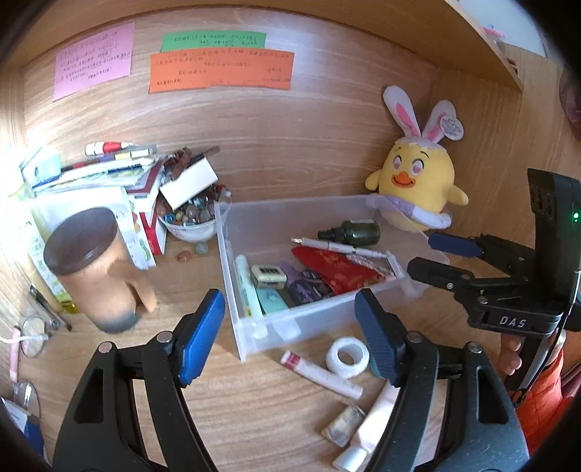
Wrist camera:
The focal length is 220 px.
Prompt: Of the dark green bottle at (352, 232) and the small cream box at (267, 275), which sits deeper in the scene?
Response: That's the dark green bottle.

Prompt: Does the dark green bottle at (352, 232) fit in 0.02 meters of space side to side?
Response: no

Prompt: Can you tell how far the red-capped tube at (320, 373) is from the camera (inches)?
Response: Roughly 6.9 inches from the viewpoint.

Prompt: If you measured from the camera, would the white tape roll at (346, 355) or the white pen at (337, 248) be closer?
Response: Closer: the white tape roll

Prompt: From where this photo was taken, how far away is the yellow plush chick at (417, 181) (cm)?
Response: The depth is 32.2 centimeters.

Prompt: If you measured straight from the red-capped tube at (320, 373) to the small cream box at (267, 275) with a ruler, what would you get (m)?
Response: I'd say 0.115 meters.

